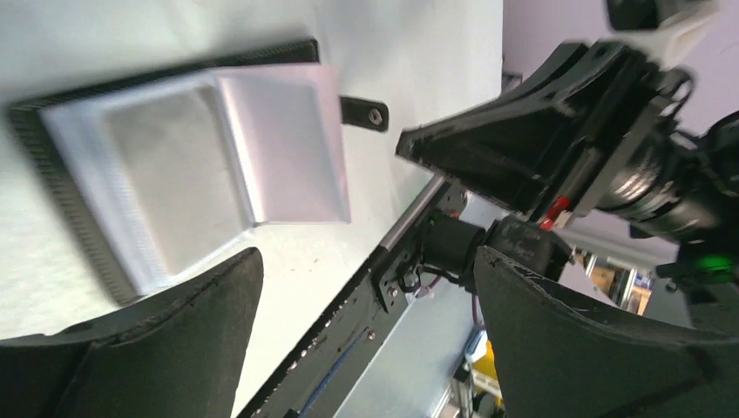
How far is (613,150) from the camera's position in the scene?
0.619ft

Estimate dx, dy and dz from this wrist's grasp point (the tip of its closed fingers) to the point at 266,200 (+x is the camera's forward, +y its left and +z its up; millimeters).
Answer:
(81, 63, 24)

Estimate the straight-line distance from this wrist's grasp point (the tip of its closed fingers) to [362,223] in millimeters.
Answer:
198

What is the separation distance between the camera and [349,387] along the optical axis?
1.345 ft

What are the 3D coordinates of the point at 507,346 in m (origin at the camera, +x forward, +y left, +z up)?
(0.113, -0.041, -0.041)

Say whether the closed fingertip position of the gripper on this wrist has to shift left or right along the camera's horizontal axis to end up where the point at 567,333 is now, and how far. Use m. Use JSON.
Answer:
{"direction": "right", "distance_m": 0.043}

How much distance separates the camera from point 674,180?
0.686 ft

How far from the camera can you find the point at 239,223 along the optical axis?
22.4 cm

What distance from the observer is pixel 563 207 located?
0.202m

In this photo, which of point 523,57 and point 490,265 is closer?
point 490,265

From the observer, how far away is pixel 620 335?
0.063 metres

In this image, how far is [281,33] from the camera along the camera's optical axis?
21.9 cm

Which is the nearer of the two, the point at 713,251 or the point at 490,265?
the point at 490,265

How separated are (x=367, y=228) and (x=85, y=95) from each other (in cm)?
24.1

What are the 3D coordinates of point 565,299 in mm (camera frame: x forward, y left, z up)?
(91, -47, -22)

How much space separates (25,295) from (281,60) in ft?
0.553

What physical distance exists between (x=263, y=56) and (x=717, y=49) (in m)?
0.507

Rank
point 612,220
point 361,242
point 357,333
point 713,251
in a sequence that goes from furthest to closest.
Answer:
point 612,220 > point 357,333 > point 361,242 > point 713,251

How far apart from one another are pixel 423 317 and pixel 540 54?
419 millimetres

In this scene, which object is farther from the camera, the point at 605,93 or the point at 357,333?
the point at 357,333

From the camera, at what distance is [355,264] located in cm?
35.6

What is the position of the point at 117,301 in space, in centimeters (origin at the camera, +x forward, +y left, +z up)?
(18.8, 12.9, -4.6)

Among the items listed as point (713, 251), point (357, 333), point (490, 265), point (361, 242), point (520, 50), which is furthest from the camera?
point (520, 50)

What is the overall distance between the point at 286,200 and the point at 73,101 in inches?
4.36

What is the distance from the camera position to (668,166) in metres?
0.207

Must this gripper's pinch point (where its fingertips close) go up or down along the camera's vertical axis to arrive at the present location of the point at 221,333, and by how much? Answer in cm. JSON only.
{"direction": "down", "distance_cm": 1.8}

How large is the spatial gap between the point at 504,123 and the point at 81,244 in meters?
0.214
